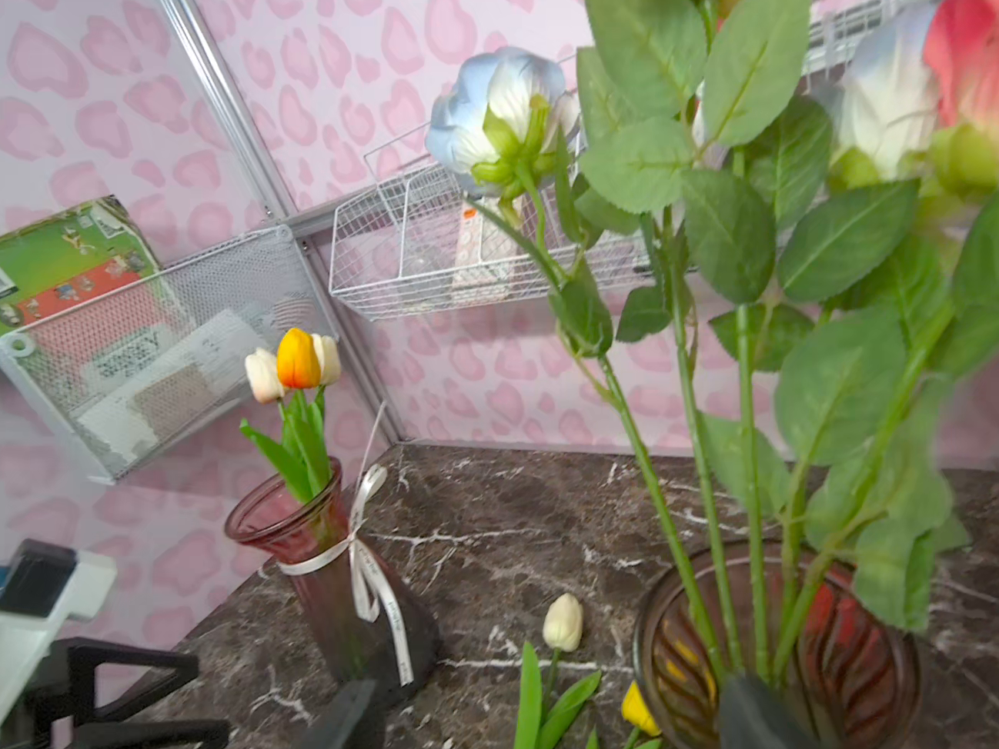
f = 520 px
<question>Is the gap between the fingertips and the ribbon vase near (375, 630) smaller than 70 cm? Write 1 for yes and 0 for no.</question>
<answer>1</answer>
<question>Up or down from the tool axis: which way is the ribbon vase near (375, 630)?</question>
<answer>down</answer>
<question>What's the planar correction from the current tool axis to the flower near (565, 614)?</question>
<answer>right by 1.9 cm, down by 27.7 cm</answer>
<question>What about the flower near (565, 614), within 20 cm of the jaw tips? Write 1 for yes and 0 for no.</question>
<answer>0</answer>
